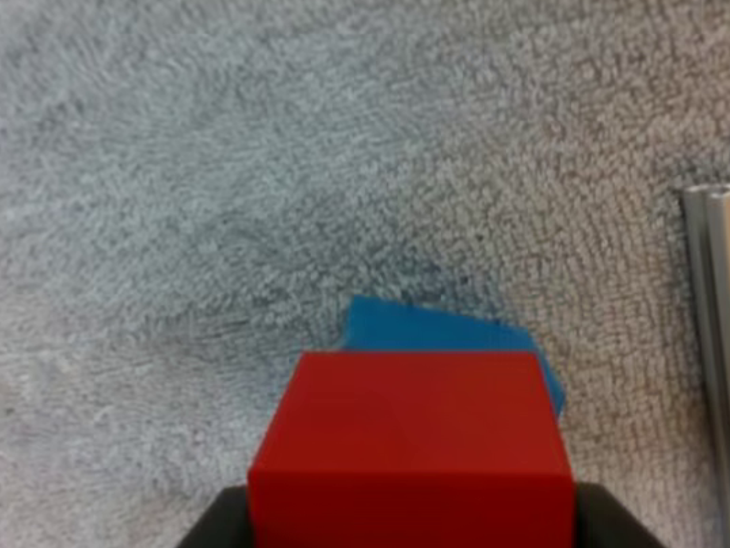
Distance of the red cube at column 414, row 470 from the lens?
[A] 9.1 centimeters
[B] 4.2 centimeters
A
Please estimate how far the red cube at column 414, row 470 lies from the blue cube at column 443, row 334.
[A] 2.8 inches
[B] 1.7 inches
A
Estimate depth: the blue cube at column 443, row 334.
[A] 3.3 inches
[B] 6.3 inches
B
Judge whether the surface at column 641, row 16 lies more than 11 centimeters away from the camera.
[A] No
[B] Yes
B
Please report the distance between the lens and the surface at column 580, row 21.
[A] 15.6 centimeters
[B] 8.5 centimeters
A
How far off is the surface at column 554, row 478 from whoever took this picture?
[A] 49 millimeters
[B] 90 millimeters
B
